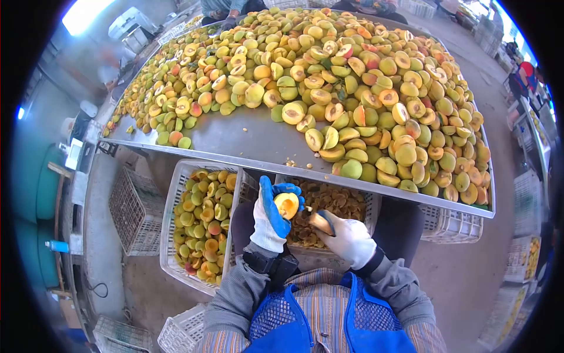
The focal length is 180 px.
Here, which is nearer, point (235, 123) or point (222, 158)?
point (222, 158)

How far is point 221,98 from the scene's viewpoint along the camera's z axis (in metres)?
0.56

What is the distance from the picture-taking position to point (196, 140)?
581mm

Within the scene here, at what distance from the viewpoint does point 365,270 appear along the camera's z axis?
296 mm

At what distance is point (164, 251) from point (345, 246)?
2.467 ft

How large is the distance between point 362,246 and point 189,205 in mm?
691

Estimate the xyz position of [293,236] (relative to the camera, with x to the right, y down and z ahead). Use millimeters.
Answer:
(22, 203, 660)

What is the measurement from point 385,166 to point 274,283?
1.187ft

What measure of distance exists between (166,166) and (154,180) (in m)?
0.19

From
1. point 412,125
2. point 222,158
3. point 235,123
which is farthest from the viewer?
point 235,123

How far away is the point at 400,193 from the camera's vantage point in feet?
1.20

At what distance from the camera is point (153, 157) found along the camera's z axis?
1135mm

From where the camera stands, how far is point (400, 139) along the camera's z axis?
1.225 feet

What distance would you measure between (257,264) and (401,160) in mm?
397

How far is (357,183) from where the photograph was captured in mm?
384

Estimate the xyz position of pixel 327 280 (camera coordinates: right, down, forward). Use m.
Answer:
(0.093, 0.225, 0.367)

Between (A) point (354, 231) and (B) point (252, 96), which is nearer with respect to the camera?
(A) point (354, 231)

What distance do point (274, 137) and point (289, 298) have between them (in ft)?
1.38

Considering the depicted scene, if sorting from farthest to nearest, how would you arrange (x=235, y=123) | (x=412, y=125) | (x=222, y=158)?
(x=235, y=123) > (x=222, y=158) > (x=412, y=125)

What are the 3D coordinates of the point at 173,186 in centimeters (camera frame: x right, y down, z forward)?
(-51.7, 1.7, 70.1)

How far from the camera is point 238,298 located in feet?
0.91

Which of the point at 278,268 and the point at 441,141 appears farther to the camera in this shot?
the point at 441,141

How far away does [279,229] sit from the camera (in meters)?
0.34
